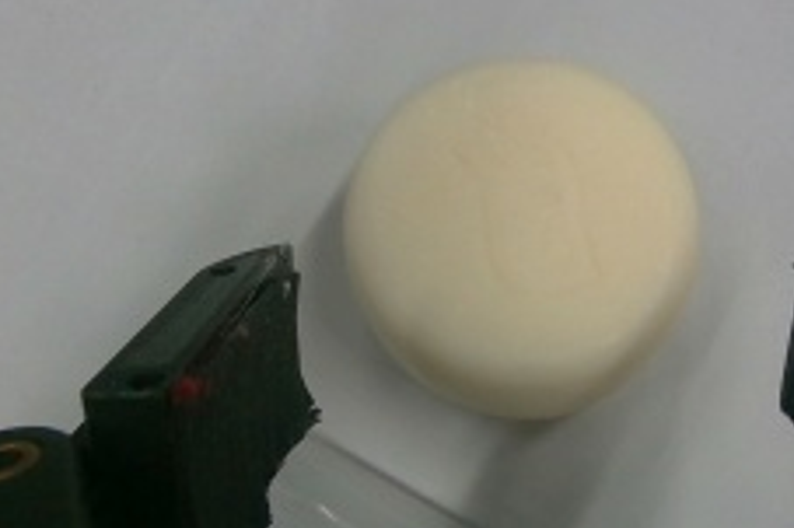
The width across the soap works out to 6.4 cm.
In camera coordinates, the soap has a depth of 13.1 cm.
